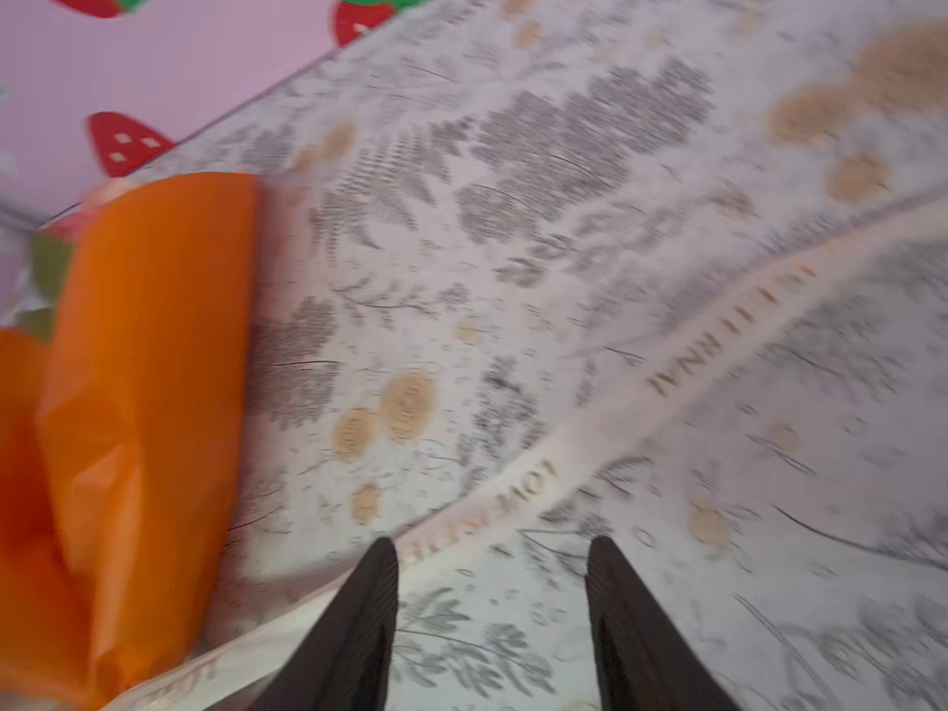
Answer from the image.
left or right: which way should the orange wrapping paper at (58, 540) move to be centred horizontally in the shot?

right

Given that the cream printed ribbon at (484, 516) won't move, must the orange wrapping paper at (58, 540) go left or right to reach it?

right

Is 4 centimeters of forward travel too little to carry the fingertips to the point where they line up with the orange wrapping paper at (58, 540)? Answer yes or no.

yes

